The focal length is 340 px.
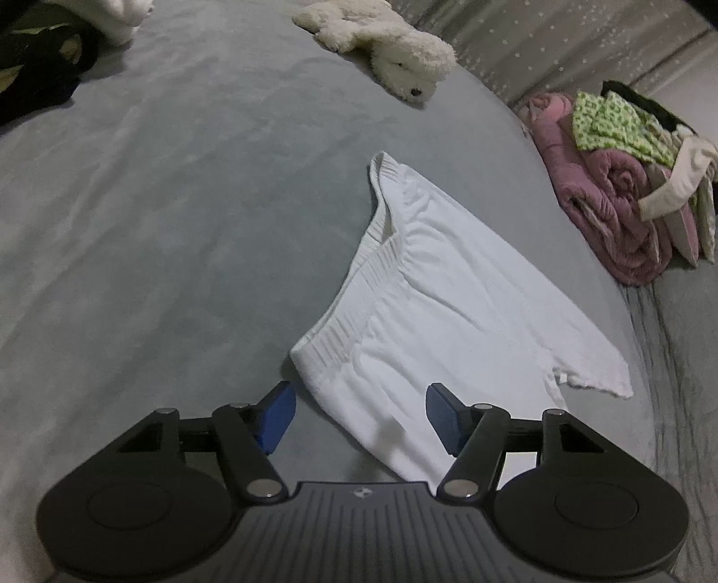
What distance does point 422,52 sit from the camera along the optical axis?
370mm

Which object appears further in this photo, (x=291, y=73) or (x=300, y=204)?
(x=291, y=73)

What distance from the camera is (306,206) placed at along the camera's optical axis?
0.724 ft

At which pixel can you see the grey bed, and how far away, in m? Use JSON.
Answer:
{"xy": [179, 224], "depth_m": 0.159}

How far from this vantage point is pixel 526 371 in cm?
29.4

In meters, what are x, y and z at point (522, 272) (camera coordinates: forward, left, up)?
(0.385, -0.202, 0.047)

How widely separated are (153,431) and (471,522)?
0.274 ft

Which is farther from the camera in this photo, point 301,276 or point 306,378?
point 301,276

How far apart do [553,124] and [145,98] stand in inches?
53.91

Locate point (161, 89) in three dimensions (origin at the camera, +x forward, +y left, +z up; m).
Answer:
(0.183, 0.156, 0.172)

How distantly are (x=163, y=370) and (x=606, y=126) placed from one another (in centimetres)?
121.6

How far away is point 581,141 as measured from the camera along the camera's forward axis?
0.76m

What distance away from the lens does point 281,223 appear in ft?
0.66

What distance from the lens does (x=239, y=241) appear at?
0.586 ft

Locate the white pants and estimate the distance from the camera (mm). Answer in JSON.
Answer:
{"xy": [448, 287], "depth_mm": 272}

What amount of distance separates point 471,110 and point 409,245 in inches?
24.94

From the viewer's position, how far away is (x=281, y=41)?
12.57 inches

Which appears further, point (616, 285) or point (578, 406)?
point (616, 285)

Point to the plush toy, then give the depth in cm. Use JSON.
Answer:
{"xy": [386, 49], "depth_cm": 38.2}

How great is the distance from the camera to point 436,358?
0.23 metres
